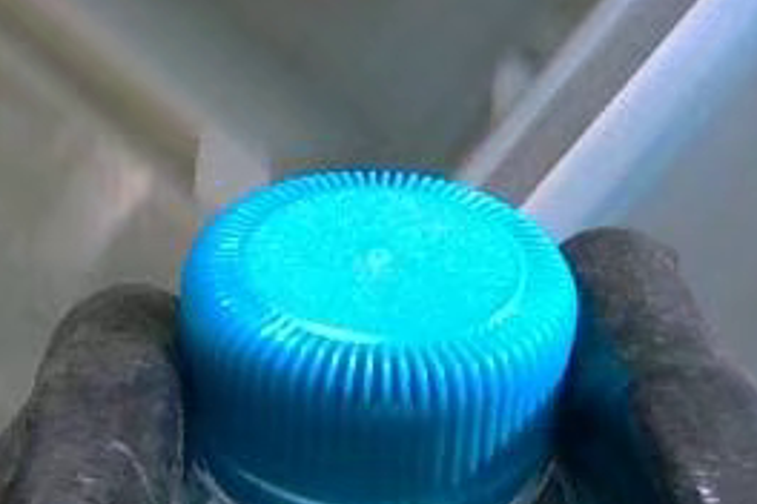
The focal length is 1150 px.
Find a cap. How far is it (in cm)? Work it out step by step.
Location: (377, 336)
Endpoints: (185, 350), (563, 369)
Apparent size = sqrt((563 - 185)^2 + (369 - 350)^2) = 378 px
Real size ≈ 2.7 cm
Distance from the camera = focal length * real size / apparent size = 1150 * 2.7 / 378 = 8.2 cm
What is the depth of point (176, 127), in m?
0.399
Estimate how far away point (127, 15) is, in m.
0.444
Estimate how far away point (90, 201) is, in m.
0.410
